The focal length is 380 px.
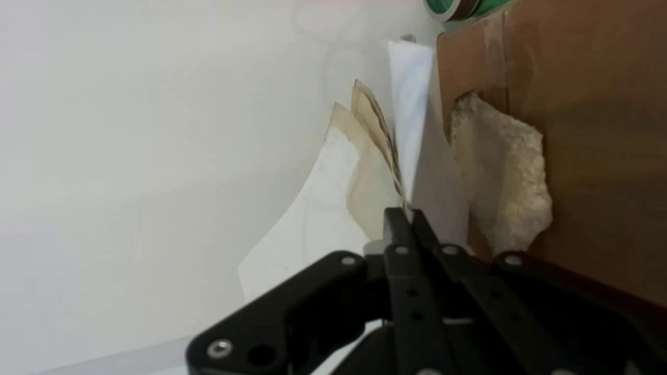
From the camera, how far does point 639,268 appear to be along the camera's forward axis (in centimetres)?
15.9

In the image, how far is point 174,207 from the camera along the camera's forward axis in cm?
36.0

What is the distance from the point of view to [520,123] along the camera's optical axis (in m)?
0.207

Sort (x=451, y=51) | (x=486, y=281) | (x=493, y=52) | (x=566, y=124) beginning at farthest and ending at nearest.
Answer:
(x=451, y=51), (x=493, y=52), (x=566, y=124), (x=486, y=281)

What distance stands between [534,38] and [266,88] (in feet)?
0.779

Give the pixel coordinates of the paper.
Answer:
[318,203]

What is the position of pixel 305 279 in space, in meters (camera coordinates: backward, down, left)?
(-0.109, 0.026, 0.009)

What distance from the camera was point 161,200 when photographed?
358 millimetres

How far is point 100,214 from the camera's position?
35.4cm

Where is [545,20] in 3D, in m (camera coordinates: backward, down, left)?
(-0.188, -0.083, -0.103)

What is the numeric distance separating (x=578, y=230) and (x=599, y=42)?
0.278ft

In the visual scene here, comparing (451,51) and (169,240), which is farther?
(169,240)

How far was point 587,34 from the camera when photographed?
167 millimetres

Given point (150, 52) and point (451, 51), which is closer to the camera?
point (451, 51)

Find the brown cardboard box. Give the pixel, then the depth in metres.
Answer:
(599, 120), 0.166 metres

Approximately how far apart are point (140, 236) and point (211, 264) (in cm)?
7.0

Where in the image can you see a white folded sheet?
(412,99)

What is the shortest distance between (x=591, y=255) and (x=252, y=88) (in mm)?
297

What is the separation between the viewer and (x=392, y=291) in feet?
0.320

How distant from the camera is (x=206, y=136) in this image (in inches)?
14.10
